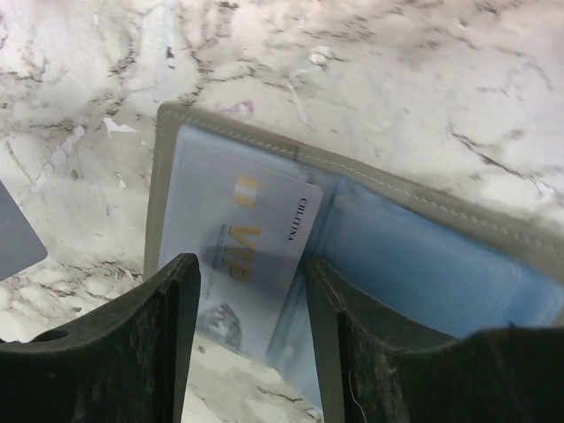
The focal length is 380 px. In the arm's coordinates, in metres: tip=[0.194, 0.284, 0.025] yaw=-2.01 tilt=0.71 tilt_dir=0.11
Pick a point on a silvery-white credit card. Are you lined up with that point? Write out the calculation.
Silvery-white credit card: pixel (241, 233)
Where the gripper would land if lowered straight down: (260, 254)
Error right in the image: about -0.008 m
Error up in the image: about 0.007 m
Image right, in the arm's axes = (cos(yaw), sin(yaw)) = (cos(-2.01), sin(-2.01)) = (-0.425, -0.905)
Image up, in the arm's axes = (-sin(yaw), cos(yaw)) = (0.905, -0.425)
Move = error right * image right + error up * image up = -0.008 * (-0.425, -0.905) + 0.007 * (0.905, -0.425) = (0.010, 0.004) m
Target = tip + move = (0.194, 0.284) + (0.010, 0.004) = (0.204, 0.288) m
Distance to move = sqrt(0.010^2 + 0.004^2) = 0.011 m
Lined up (within 0.02 m)? 0.011 < 0.02, so yes
